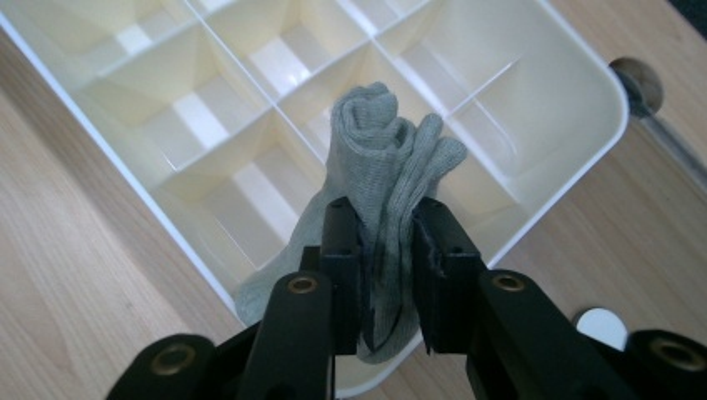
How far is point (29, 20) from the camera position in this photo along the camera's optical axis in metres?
0.18

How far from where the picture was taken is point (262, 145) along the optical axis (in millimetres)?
202

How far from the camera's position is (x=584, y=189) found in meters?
0.24

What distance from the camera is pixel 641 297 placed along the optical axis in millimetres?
233

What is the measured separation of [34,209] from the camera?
0.19 m

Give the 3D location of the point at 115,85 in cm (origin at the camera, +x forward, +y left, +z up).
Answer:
(17.2, 11.3, 5.5)

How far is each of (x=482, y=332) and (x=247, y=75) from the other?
0.16 m

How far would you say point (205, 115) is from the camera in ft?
0.70

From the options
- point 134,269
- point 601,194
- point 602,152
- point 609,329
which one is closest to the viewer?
point 602,152

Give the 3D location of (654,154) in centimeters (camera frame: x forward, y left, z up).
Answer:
(25.7, -21.7, 3.4)

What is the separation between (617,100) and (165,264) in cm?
24.3

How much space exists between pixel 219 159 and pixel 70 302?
0.11 meters

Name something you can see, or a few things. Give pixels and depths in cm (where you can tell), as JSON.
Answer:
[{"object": "grid walls", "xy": [250, 82], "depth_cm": 18.1}, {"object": "rolled grey-green sock", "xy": [384, 167]}]

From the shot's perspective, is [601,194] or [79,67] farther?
[601,194]

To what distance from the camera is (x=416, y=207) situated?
9.6 centimetres

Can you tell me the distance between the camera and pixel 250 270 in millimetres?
200

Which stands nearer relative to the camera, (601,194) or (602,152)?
(602,152)

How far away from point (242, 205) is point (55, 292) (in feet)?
0.34
